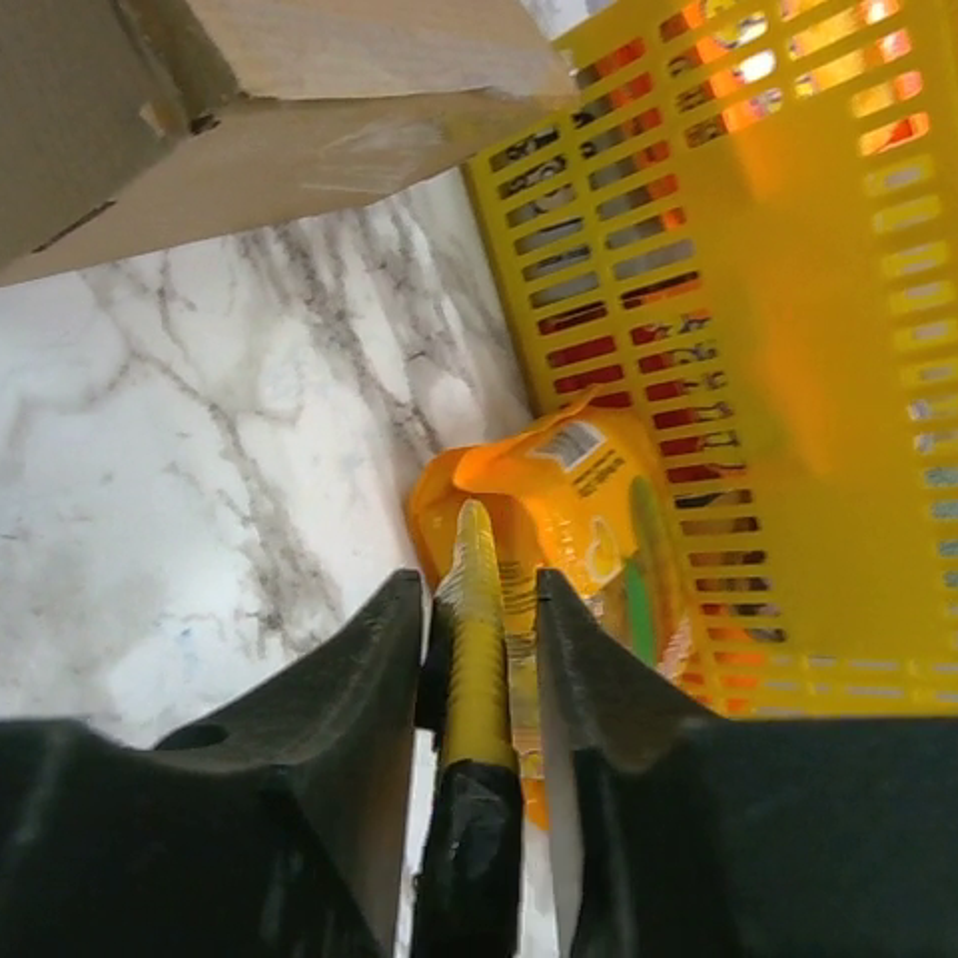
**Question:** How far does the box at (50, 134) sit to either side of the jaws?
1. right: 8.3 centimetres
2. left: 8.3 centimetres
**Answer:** 2.

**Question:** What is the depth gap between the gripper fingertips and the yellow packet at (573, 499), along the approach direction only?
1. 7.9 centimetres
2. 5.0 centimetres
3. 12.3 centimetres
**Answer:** 3.

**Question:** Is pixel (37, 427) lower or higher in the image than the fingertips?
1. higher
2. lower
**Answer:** 1.

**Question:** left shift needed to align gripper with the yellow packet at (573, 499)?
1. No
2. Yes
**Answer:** 1.

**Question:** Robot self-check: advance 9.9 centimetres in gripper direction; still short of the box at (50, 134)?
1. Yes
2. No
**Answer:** 2.

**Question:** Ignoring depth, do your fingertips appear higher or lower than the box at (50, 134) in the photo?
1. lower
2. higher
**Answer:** 1.

